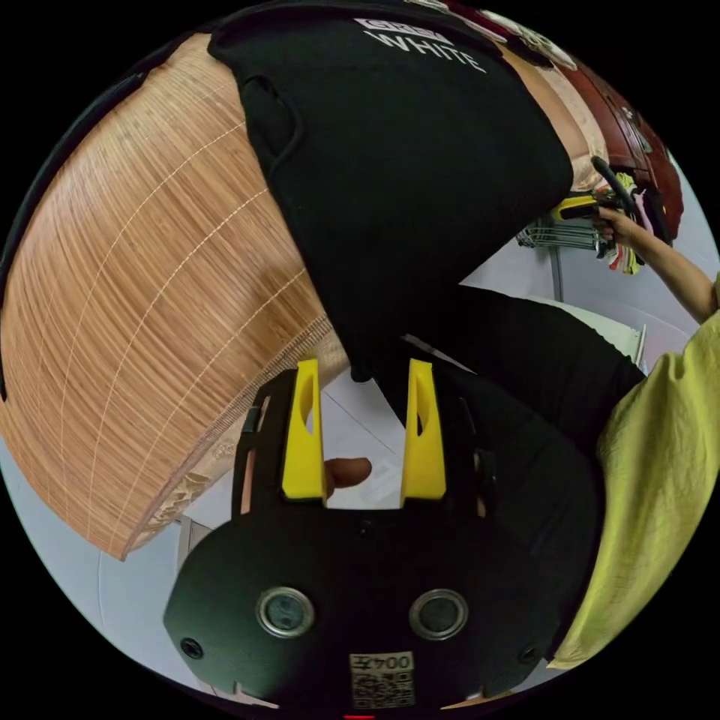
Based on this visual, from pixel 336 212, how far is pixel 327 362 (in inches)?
5.48

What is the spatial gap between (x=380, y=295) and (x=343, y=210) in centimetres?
8.3

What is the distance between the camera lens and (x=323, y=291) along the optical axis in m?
0.18

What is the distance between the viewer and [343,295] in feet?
0.59

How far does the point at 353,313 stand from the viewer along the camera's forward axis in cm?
19.1

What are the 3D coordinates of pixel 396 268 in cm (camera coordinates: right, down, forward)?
(3.2, -9.2, 18.3)

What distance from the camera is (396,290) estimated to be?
19.4 cm

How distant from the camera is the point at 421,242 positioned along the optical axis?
0.584 ft

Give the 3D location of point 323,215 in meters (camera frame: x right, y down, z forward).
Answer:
(-0.031, -0.123, 0.143)

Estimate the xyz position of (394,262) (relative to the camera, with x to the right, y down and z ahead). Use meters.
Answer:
(0.030, -0.097, 0.180)

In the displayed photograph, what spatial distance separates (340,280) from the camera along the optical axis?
174 millimetres

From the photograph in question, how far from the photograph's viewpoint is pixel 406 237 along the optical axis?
171 mm

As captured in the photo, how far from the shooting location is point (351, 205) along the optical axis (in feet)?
0.47

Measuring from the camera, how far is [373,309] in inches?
7.68
